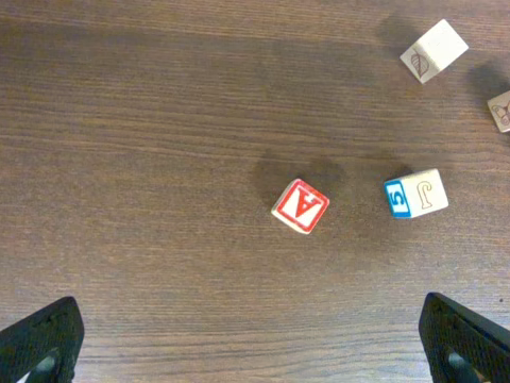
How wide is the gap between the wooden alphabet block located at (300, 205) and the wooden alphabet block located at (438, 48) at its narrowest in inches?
5.3in

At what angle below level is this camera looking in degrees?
84 deg

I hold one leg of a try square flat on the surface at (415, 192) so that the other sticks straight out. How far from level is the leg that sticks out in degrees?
87 deg

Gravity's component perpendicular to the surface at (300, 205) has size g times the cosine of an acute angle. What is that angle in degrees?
1 deg

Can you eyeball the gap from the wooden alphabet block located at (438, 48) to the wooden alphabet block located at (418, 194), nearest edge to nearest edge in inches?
3.0in

